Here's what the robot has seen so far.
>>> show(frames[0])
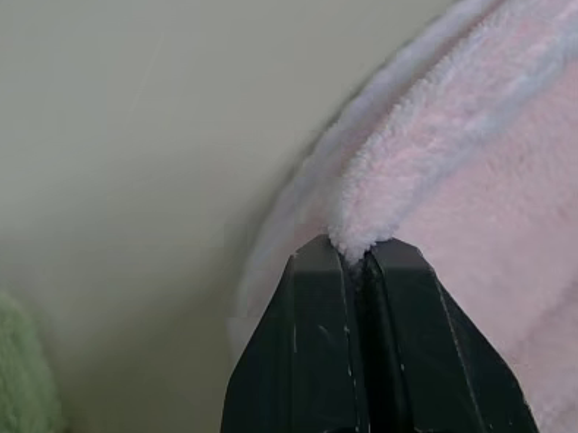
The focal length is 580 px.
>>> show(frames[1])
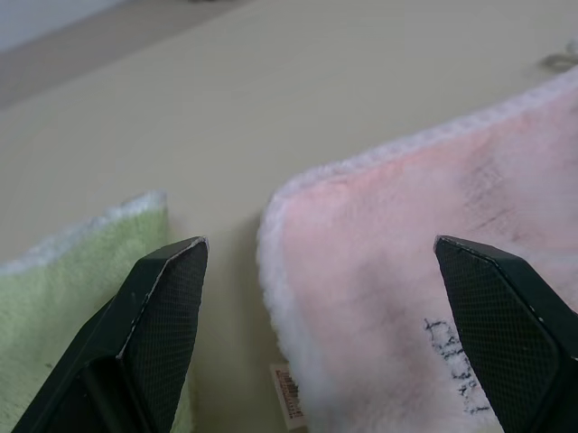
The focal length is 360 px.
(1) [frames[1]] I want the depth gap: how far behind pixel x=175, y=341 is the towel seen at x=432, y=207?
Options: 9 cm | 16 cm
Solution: 9 cm
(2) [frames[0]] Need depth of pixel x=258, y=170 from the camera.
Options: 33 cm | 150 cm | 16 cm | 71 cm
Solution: 16 cm
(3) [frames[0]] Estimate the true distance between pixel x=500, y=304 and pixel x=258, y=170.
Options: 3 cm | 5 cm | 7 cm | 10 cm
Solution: 7 cm
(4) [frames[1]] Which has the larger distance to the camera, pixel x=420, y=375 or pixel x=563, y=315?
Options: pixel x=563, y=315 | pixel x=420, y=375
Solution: pixel x=420, y=375
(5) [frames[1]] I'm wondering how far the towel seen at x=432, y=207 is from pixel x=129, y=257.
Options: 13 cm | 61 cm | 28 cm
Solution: 13 cm
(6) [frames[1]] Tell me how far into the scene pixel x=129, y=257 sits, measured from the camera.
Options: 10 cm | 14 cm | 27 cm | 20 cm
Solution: 14 cm
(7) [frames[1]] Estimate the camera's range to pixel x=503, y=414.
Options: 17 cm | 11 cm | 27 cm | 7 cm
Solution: 7 cm
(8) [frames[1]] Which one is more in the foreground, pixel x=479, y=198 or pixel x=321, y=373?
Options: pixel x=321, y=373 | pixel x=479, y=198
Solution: pixel x=321, y=373
